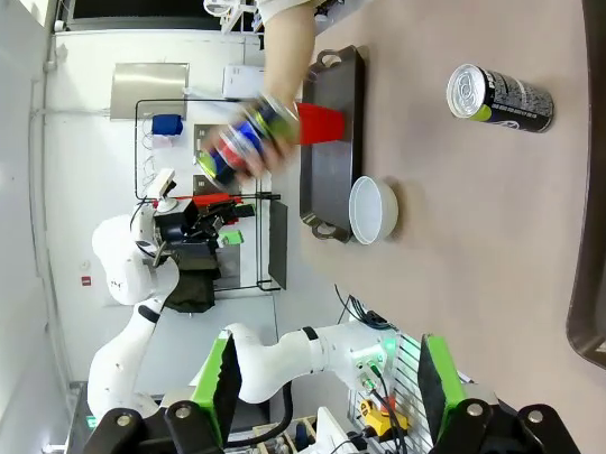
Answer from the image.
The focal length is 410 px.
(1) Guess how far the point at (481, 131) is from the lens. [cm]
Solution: Its depth is about 46.4 cm.
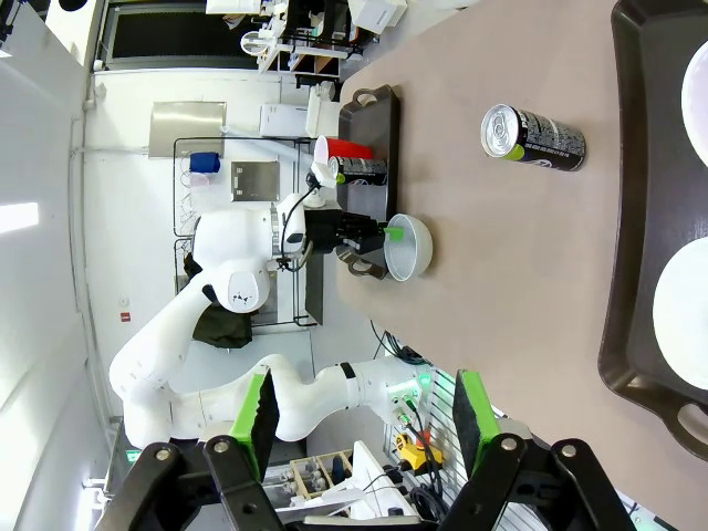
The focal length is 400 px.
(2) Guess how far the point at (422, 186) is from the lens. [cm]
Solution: Its depth is about 67.4 cm.
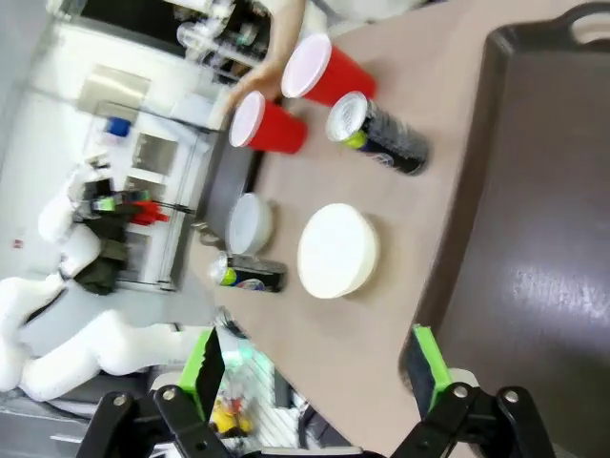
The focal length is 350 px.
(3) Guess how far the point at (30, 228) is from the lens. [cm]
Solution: Its depth is about 330.1 cm.
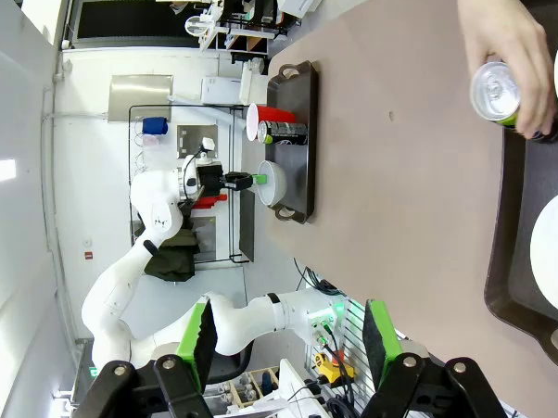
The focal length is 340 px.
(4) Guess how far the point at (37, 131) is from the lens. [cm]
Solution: Its depth is about 312.7 cm.
